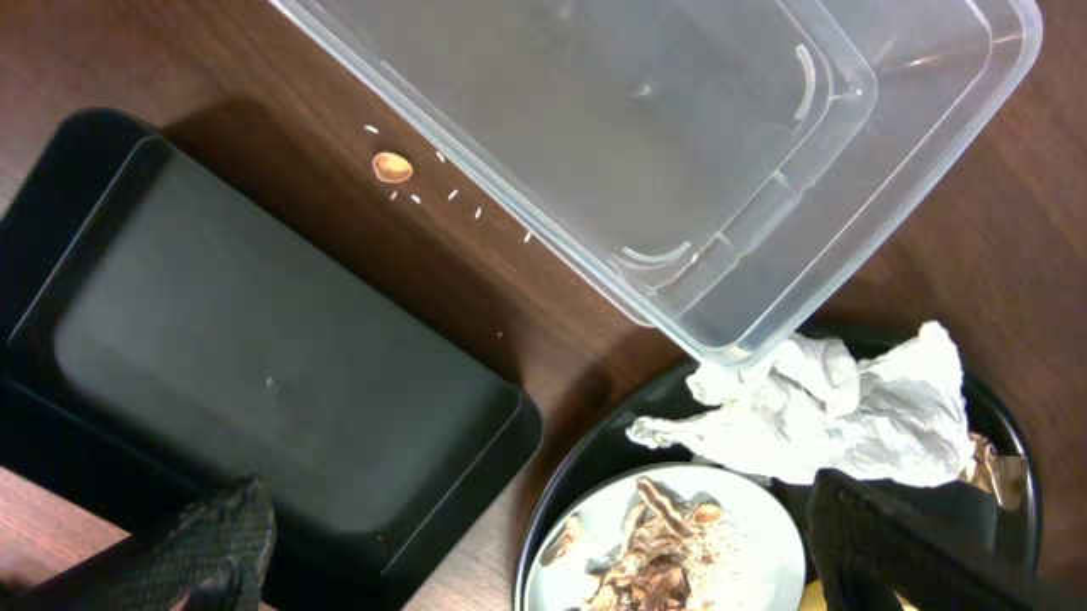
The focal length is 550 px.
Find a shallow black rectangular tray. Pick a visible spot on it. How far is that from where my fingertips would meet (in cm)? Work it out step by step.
Where the fingertips would meet: at (540, 501), depth ≈ 9.5 cm
Shallow black rectangular tray: at (187, 321), depth ≈ 30.5 cm
Forward = object depth − fingertip depth = 30.5 − 9.5 = 21.0 cm
Right of the fingertips ≈ -19.9 cm
Down from the fingertips ≈ -2.5 cm
Distance = √(forward² + right² + down²) = √(21.0² + (-19.9)² + (-2.5)²) = 29.0 cm
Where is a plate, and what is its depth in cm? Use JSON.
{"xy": [768, 550], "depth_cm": 36.3}
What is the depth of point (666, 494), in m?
0.352
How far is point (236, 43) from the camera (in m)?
0.277
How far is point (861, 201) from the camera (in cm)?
24.2
